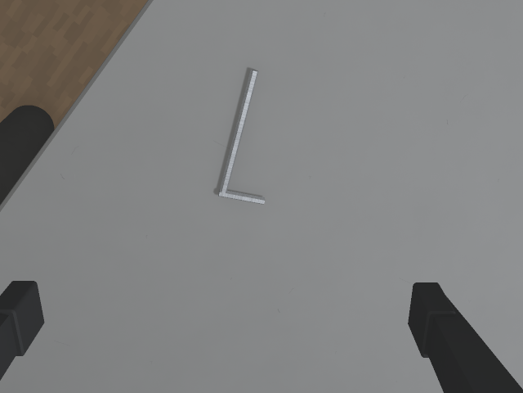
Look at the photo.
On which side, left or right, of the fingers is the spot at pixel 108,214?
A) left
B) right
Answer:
A
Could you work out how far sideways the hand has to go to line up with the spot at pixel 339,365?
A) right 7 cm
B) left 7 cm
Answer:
A
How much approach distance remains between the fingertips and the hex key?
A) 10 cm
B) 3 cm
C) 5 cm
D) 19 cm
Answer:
D
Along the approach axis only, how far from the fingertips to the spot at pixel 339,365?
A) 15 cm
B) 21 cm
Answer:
B
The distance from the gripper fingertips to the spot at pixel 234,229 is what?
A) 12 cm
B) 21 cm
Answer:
B
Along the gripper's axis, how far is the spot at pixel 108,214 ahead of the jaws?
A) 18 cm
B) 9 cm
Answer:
A
